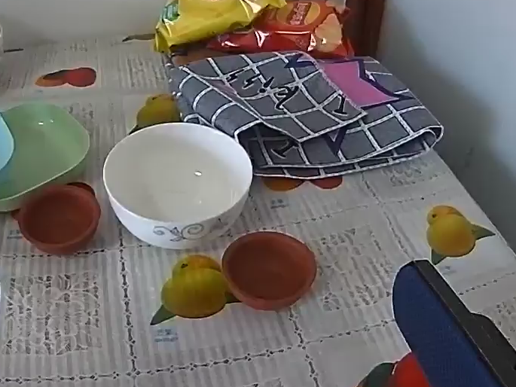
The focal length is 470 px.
Trimming one side off the image so that the part of the green plate at column 51, row 143 is cut out, which side goes, the left or right? left
Panning which way, left or right, would be a mistake if you want the white bowl at column 177, row 181 centred in the shot? right
